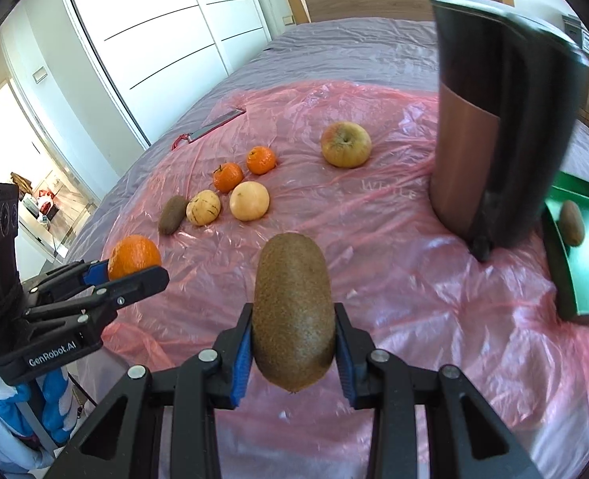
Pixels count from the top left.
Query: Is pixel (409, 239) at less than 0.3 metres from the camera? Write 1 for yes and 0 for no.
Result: 1
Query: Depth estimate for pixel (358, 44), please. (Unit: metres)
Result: 0.802 metres
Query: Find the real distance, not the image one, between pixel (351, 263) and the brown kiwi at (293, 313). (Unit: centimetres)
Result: 14.3 centimetres
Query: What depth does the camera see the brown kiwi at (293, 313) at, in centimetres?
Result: 8.8 centimetres
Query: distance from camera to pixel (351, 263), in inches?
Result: 8.7 inches
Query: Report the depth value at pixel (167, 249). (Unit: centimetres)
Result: 31.1 centimetres
